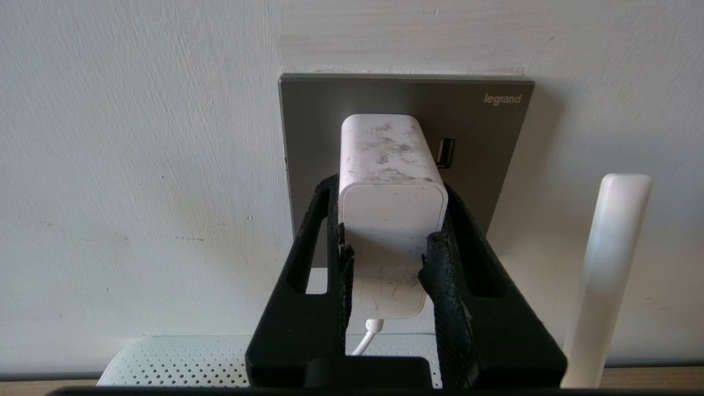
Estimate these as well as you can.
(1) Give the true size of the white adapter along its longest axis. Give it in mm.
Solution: 71
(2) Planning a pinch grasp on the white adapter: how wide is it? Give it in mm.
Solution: 30
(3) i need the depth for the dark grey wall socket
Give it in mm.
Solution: 137
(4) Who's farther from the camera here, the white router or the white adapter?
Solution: white router
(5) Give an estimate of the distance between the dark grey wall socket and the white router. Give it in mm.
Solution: 200
